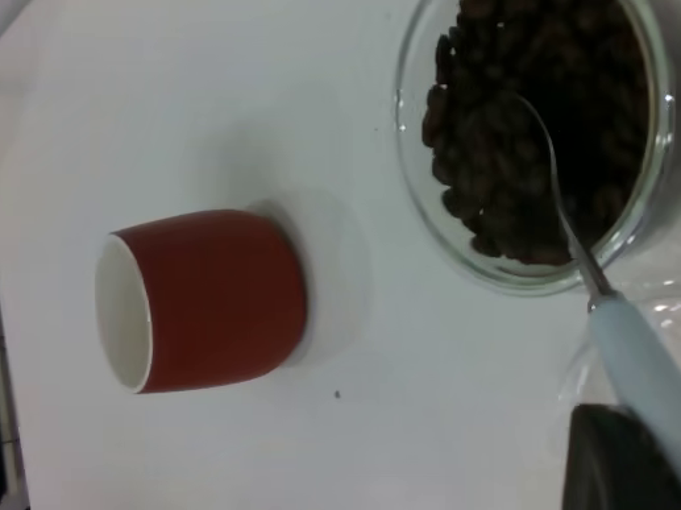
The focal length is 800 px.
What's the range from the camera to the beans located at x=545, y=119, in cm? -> Around 20.2cm.
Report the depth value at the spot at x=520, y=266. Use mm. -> Roughly 212mm from the viewpoint.
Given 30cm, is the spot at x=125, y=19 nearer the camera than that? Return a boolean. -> false
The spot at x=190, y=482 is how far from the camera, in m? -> 0.570m.
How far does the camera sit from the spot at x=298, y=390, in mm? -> About 440mm.
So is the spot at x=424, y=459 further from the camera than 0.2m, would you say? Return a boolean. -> true
